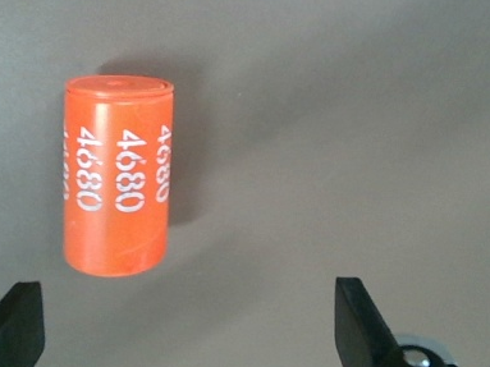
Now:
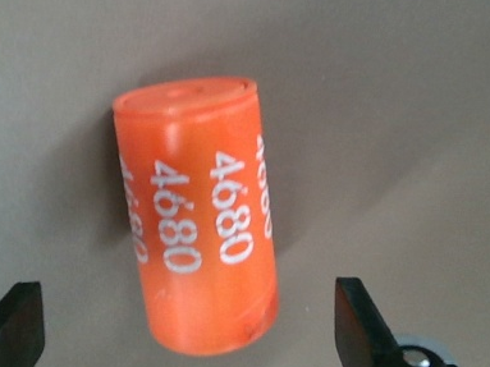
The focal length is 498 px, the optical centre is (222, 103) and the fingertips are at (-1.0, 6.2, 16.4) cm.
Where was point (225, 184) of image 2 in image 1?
[128, 153]
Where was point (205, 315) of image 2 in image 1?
[99, 246]
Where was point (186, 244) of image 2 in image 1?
[93, 190]
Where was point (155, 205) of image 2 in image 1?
[77, 158]
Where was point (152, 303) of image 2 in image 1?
[66, 230]
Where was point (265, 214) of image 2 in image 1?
[160, 183]
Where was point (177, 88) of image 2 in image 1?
[115, 80]
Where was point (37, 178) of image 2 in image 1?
[8, 125]
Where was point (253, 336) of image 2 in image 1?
[133, 271]
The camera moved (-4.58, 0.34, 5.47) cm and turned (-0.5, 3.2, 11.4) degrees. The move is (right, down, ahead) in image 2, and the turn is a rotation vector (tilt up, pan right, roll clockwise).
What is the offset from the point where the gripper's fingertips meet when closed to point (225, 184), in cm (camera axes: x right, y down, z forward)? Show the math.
Match in image 1: (128, 153)
Lens distortion: small
Corrected for the turn = (128, 153) rotated by (0.5, -3.2, -11.4) degrees = (111, 170)
Parallax in x = 111 - 225 = -114 px
Pixels from centre = 111 - 222 = -111 px
Depth = (focal length · move right - pixels from centre · move ahead) / parallax = (498 · (-4.58) - (-111) · 5.47) / (-114) = (-2280.84 - (-607.17)) / (-114) = -1673.67 / (-114) = 14.7 cm
Right of the camera = (x - centre x) · depth / focal length = (225 - 222) · 14.7 / 498 = 0.1 cm
Down from the camera = (y - centre y) · depth / focal length = (184 - 103) · 14.7 / 498 = 2.4 cm
Offset = (right, down, depth) - fingertips = (0.1, 2.4, 14.7) - (-1.0, 6.2, 16.4) = (1.1, -3.8, -1.7) cm
Between the fingers? no
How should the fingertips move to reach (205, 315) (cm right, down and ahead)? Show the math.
Match in image 1: (99, 246)
Lens distortion: small
Corrected for the turn = (99, 246) rotated by (0.5, -3.2, -11.4) degrees = (100, 268)
Parallax in x = 100 - 205 = -105 px
Pixels from centre = 100 - 222 = -122 px
Depth = (focal length · move right - pixels from centre · move ahead) / parallax = (498 · (-4.58) - (-122) · 5.47) / (-105) = (-2280.84 - (-667.34)) / (-105) = -1613.5 / (-105) = 15.4 cm
Right of the camera = (x - centre x) · depth / focal length = (205 - 222) · 15.4 / 498 = -0.5 cm
Down from the camera = (y - centre y) · depth / focal length = (315 - 103) · 15.4 / 498 = 6.6 cm
Offset = (right, down, depth) - fingertips = (-0.5, 6.6, 15.4) - (-1.0, 6.2, 16.4) = (0.5, 0.4, -1.0) cm
Between the fingers? yes
